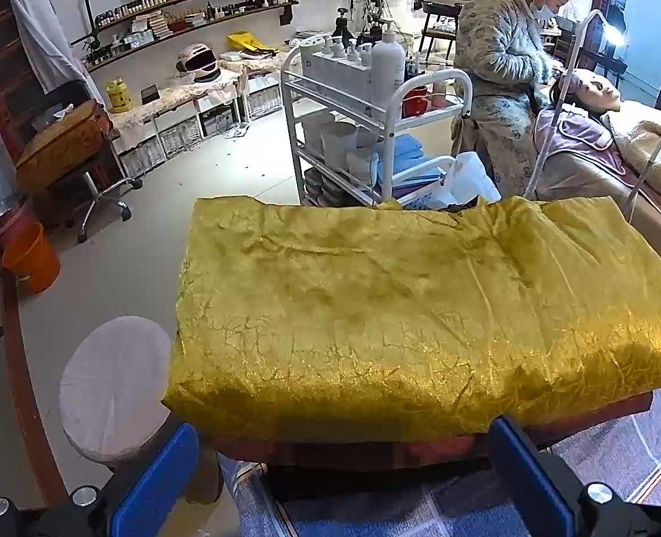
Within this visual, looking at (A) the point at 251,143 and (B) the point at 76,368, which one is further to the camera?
(A) the point at 251,143

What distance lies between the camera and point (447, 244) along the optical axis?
350 millimetres

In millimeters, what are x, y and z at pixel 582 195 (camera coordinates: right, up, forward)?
(755, 251, 885)

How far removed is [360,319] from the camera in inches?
10.79

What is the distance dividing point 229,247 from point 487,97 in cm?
127.8

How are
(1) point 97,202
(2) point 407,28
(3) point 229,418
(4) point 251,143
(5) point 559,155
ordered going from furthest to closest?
(2) point 407,28
(4) point 251,143
(1) point 97,202
(5) point 559,155
(3) point 229,418

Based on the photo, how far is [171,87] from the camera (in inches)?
77.70

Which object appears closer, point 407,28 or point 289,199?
point 289,199

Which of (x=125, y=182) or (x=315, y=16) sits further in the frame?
(x=315, y=16)

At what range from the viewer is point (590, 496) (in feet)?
0.183

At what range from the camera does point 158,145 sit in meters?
2.060

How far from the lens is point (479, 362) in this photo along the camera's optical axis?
0.814 ft

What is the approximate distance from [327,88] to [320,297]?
830mm

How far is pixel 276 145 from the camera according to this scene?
213.5cm

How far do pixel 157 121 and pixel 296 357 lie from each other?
7.305 feet

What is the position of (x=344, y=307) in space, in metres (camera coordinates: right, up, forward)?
(0.011, -0.031, 0.284)

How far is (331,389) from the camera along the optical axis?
0.241 metres

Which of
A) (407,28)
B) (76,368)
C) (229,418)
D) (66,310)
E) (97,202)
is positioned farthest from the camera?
(407,28)

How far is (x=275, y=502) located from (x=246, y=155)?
2.053 meters

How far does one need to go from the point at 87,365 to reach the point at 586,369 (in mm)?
856

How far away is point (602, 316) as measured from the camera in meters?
0.252

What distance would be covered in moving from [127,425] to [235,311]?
1.597 ft

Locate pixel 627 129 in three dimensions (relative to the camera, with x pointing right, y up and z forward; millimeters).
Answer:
(905, 476, 771)
